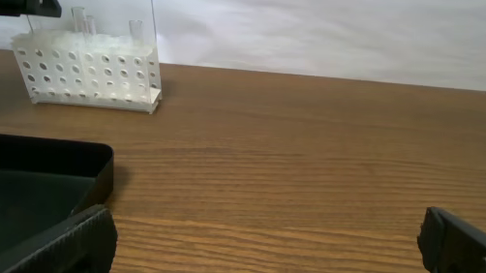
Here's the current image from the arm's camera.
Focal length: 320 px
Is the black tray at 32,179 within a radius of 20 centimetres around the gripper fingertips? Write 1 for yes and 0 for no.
0
